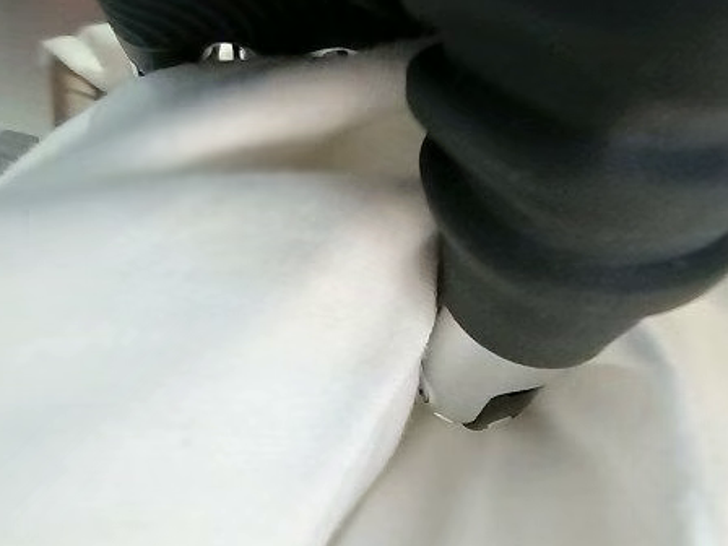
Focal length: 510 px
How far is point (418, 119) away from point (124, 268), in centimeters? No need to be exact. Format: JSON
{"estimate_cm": 6}
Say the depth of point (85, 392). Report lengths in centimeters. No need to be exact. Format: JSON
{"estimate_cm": 9}
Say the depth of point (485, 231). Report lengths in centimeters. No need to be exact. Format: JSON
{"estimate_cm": 8}
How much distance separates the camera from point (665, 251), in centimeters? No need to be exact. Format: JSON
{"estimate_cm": 7}
